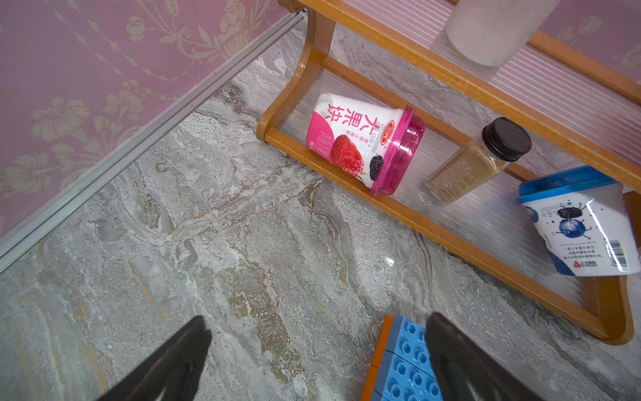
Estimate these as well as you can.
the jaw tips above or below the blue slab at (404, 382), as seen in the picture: above
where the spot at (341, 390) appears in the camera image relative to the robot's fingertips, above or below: below
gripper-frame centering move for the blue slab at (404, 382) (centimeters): 7 to the right, 13 down
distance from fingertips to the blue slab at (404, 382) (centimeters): 16
